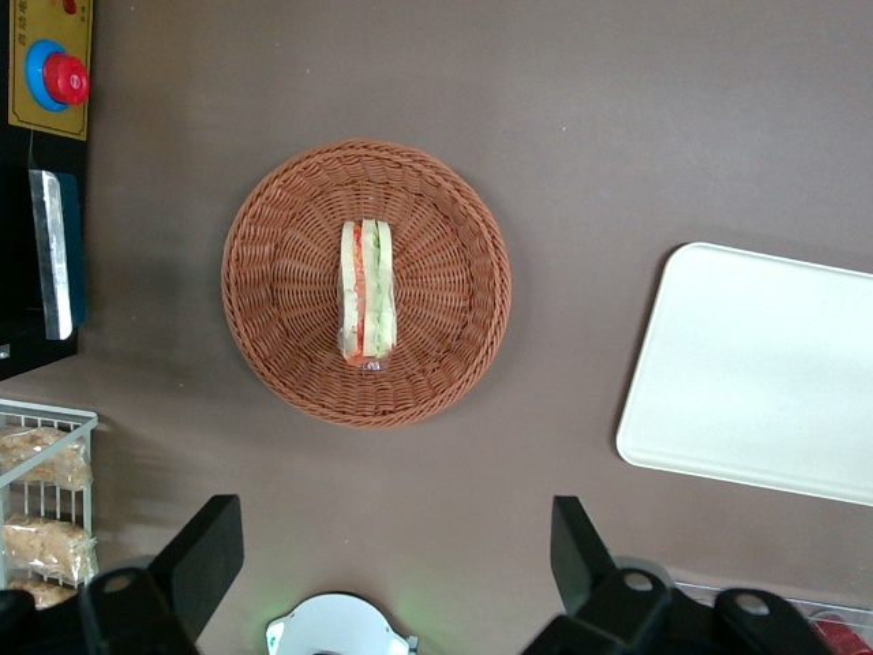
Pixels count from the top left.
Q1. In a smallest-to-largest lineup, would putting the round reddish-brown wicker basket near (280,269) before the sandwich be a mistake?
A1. yes

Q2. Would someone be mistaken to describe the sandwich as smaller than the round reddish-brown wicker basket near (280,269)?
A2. no

